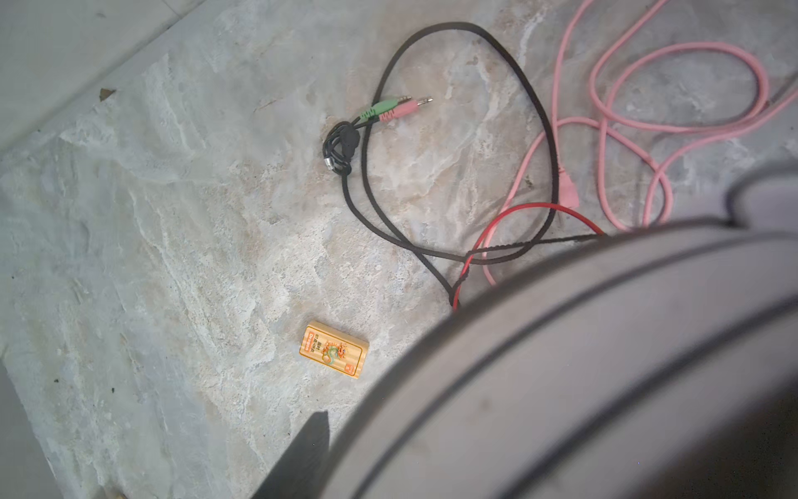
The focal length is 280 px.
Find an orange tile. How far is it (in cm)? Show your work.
Position in the image: (335, 349)
Opposite edges: (303, 336), (364, 361)
Apparent span = sqrt((364 - 303)**2 + (361 - 336)**2) = 66 px
True span ~ 6.0 cm
Depth = focal length * true span / apparent span = 280 * 6.0 / 66 = 25.5 cm
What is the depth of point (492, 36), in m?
0.233
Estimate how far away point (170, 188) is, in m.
0.284
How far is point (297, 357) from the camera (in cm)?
27.4
